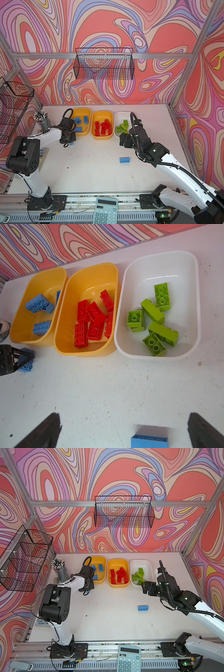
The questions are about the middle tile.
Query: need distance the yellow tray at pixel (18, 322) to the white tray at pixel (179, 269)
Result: about 49.2 cm
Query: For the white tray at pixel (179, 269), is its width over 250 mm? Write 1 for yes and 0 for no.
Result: 0
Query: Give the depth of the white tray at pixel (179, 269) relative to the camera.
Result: about 35.0 cm
